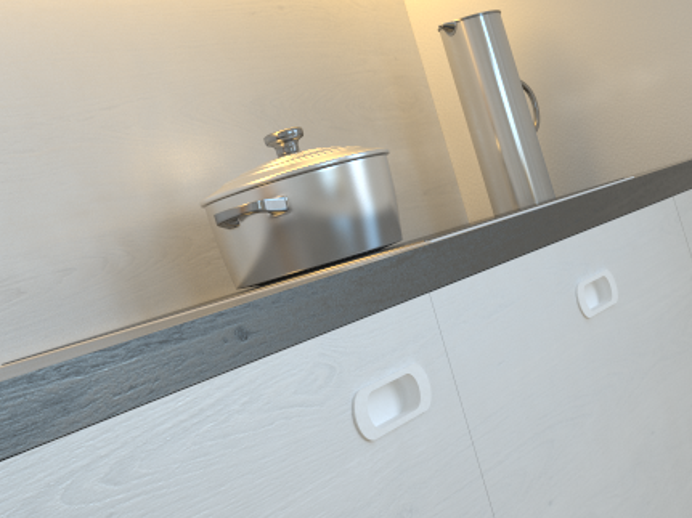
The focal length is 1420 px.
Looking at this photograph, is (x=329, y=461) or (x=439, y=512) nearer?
(x=329, y=461)

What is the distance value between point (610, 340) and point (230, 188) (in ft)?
1.77

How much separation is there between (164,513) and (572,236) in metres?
0.80

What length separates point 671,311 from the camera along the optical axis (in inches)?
72.1

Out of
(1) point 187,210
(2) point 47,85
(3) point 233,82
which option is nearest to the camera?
(2) point 47,85

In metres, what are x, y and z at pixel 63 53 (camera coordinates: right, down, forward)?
(-0.37, -0.27, 1.86)

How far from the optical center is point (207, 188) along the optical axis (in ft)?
6.77

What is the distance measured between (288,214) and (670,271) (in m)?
0.51

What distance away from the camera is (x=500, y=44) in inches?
97.9

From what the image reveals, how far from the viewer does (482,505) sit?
1258mm

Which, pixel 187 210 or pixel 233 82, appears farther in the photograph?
pixel 233 82

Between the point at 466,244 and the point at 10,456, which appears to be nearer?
the point at 10,456

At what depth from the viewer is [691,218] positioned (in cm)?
201

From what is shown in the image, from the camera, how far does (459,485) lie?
1.23 metres

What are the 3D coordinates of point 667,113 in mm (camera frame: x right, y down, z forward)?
(587, -264, 2555)

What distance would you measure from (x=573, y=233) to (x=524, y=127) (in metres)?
0.91

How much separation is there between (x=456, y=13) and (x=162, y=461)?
1.93 m

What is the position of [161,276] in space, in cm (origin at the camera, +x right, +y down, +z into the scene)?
(-24, 2, 193)

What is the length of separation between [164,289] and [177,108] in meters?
0.28

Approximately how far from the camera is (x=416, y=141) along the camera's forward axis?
267cm

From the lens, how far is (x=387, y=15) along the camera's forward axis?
2.70 metres

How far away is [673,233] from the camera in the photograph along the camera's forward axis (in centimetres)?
192

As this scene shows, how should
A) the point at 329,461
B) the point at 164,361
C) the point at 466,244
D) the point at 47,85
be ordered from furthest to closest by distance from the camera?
the point at 47,85 → the point at 466,244 → the point at 329,461 → the point at 164,361
